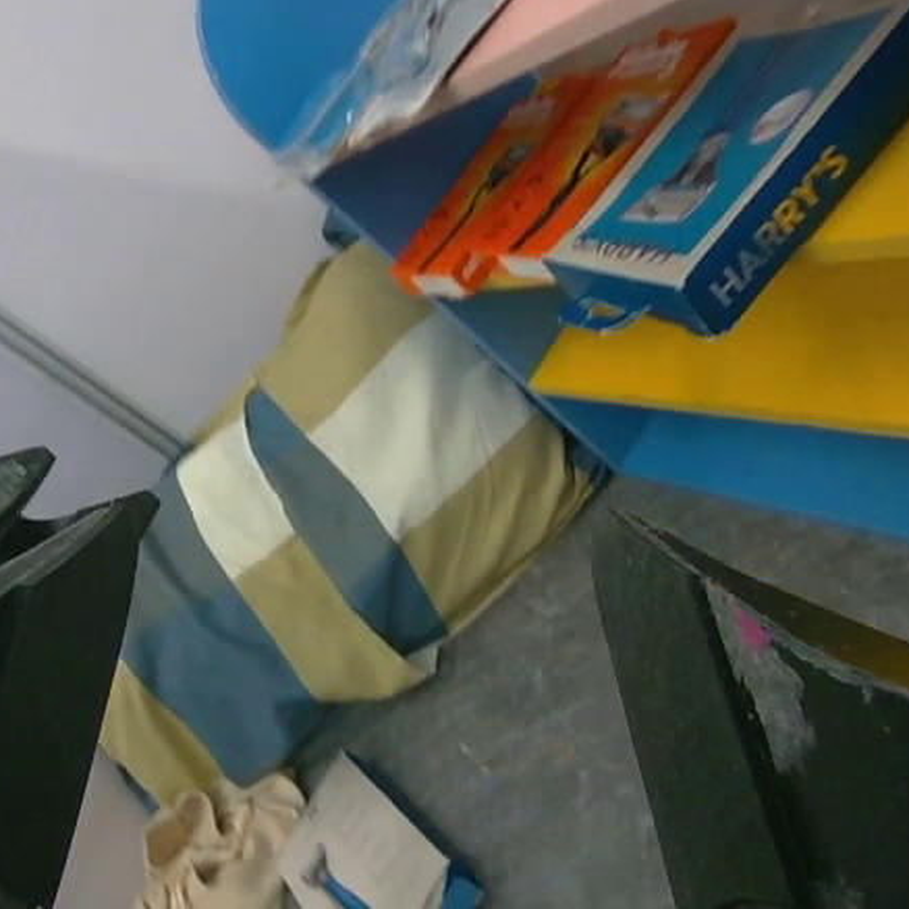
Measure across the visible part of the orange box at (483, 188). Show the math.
True span ≈ 19.6 cm
Opposite edges: (418, 294), (552, 79)
Span in the image = √((552 - 418)² + (294 - 79)²) = 253 px
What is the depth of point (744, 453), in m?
0.639
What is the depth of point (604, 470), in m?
0.754
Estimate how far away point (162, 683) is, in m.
0.811
